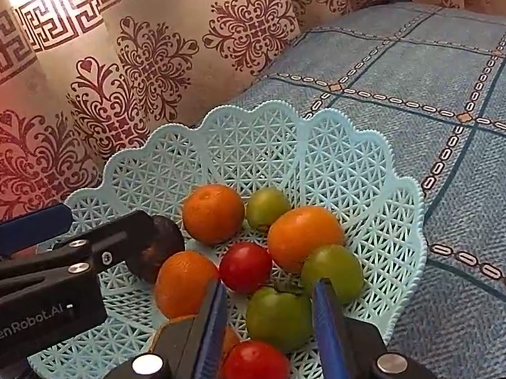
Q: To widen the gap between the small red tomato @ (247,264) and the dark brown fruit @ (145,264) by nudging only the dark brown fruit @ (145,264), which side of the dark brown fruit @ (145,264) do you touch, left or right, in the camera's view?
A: right
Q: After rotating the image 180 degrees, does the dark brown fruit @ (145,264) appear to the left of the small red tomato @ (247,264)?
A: no
